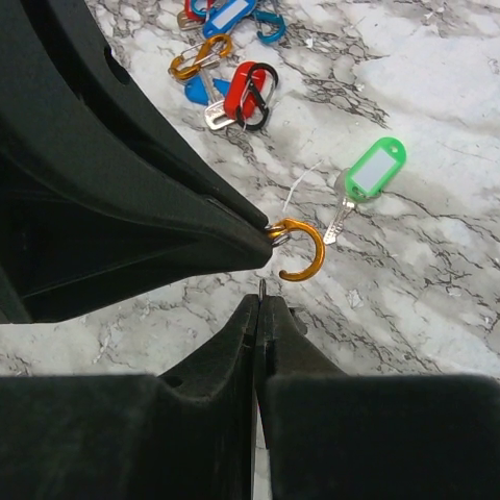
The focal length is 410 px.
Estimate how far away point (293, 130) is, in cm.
28.1
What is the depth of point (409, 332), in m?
0.229
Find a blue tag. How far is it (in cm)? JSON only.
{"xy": [194, 89], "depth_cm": 30.1}
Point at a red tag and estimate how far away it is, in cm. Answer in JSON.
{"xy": [239, 83], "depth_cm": 28.9}
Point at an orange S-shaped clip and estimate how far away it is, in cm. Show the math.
Pixel: (182, 72)
Opposite edges: (172, 74), (229, 38)
Span in the image = √((229 - 172)² + (74 - 38)²) = 67 px
Real span ≈ 5.2 cm
Depth = focal length × real span / span in the image = 410 × 5.2 / 67 = 31.8 cm
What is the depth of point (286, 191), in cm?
26.8
